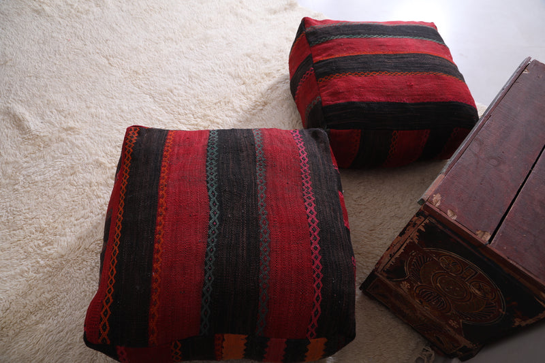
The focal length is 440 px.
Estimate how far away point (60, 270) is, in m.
1.27
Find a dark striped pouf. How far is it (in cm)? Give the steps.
Position in the image: (223, 249)
Edges: (101, 276), (348, 225)
Size in the image = sqrt((348 - 101)^2 + (276 - 225)^2) = 252 px
Real size ≈ 55.0 cm
Distance = focal length * real size / size in the image = 440 * 55.0 / 252 = 96.0 cm
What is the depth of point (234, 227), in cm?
96.2
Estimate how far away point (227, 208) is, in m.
0.98
